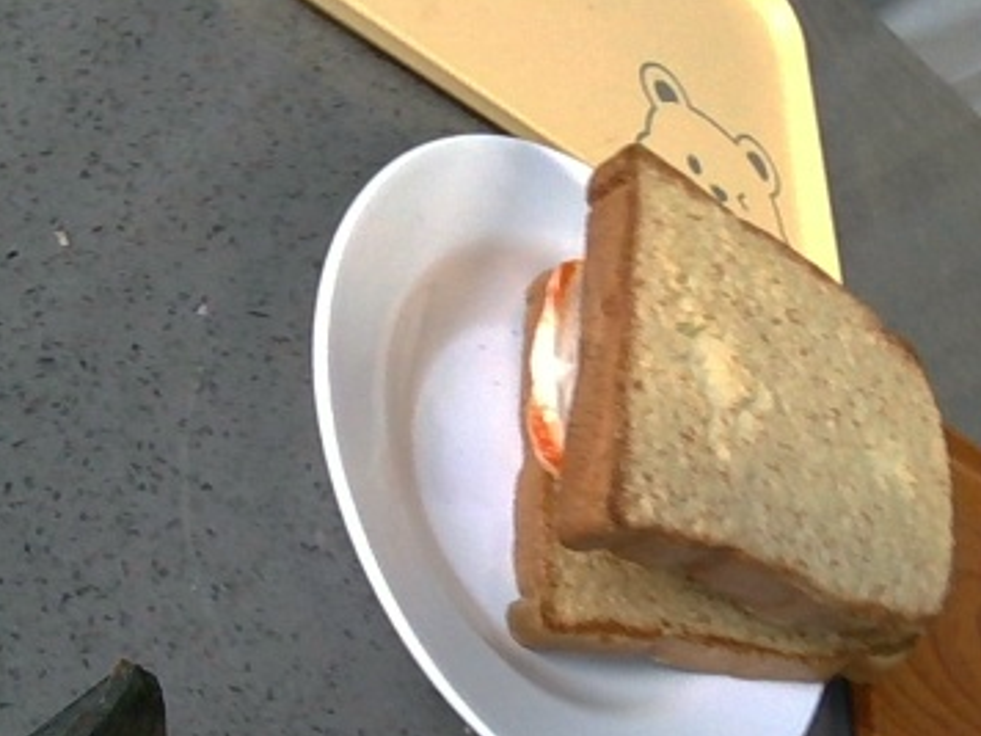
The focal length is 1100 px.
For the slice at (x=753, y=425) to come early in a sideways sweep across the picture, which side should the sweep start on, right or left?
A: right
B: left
A
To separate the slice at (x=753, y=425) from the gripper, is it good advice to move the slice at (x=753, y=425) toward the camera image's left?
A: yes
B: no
B
